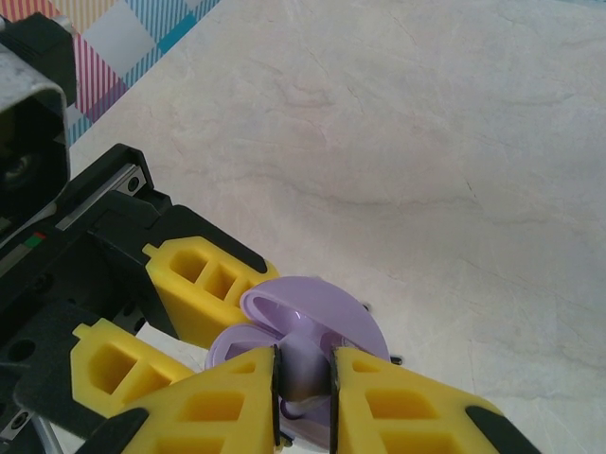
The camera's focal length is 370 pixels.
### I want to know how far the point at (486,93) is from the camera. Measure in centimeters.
Around 39.2 centimeters

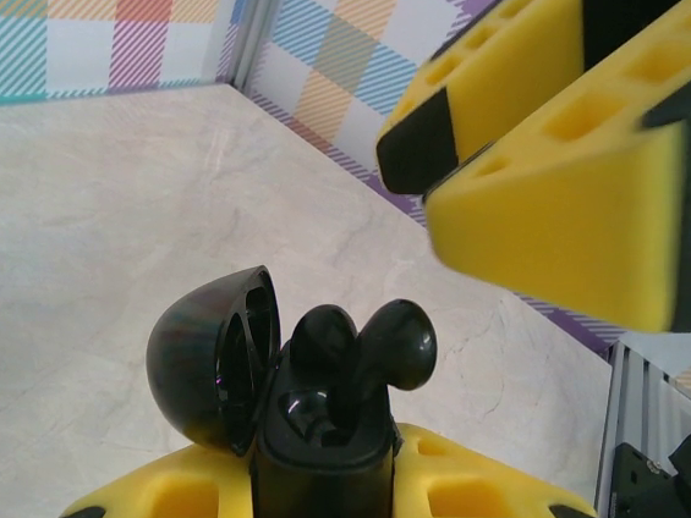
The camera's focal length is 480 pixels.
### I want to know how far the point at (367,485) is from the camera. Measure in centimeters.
Around 6.1 centimeters

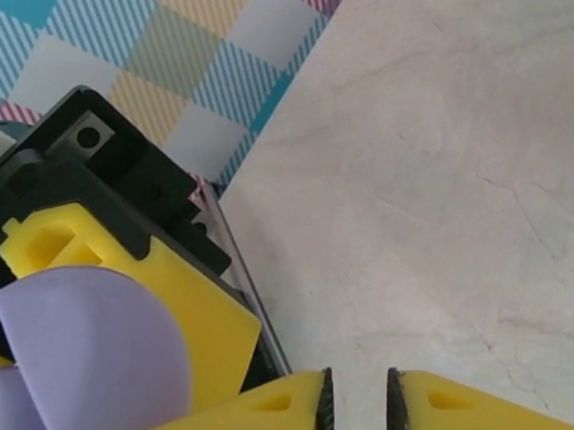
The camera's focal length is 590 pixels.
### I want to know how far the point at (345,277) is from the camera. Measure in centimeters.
Around 48.6 centimeters

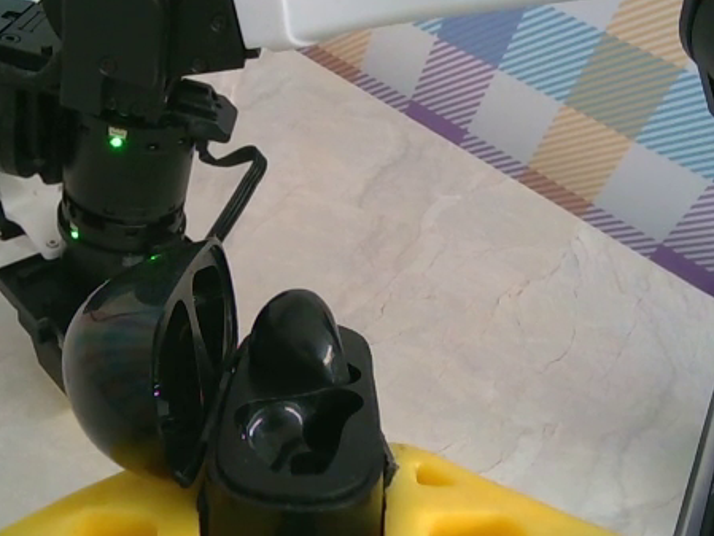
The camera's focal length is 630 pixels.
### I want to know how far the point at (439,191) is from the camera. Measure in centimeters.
Around 66.4 centimeters

